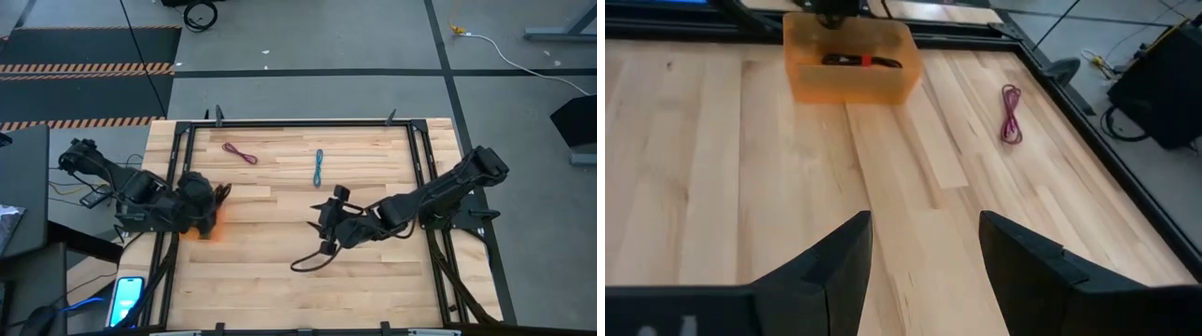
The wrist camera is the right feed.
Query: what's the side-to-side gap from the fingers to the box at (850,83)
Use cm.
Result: 7.9 cm to the left
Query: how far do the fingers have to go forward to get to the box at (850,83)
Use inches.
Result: 12.7 in
